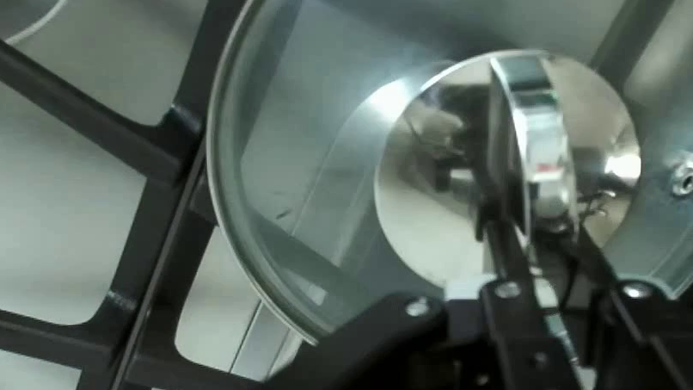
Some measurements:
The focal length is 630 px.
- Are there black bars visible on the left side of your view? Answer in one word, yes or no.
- Yes
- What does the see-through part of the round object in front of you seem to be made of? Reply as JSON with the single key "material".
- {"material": "glass"}
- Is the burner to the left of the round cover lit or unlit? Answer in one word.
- Unlit
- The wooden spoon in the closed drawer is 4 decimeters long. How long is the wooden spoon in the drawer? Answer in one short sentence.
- The wooden spoon is 4 decimeters long.
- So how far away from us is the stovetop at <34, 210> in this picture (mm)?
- approx. 299 mm
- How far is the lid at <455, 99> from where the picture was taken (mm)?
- approx. 178 mm
